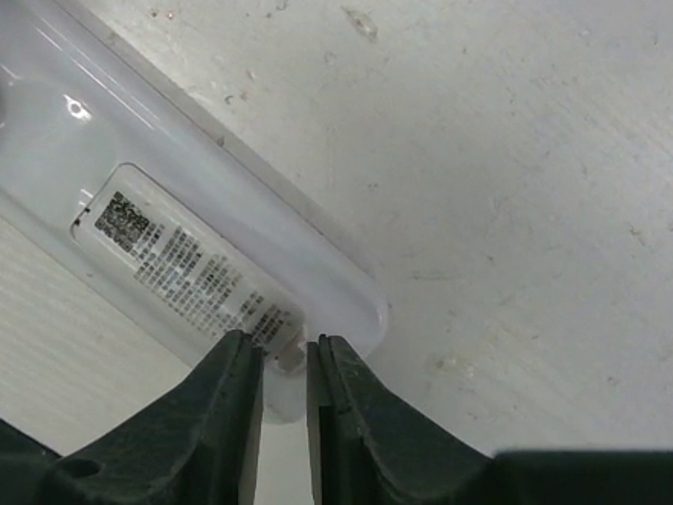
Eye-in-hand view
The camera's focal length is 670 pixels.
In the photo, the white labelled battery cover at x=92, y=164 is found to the left of the gripper.
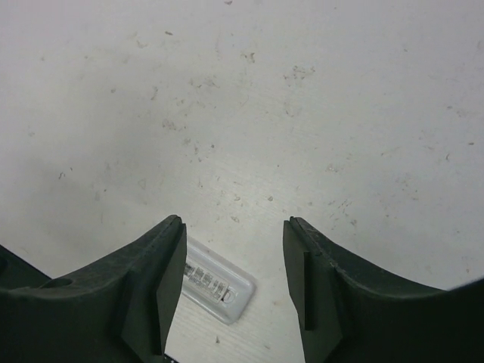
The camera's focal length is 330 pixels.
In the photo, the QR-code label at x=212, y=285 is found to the left of the gripper.
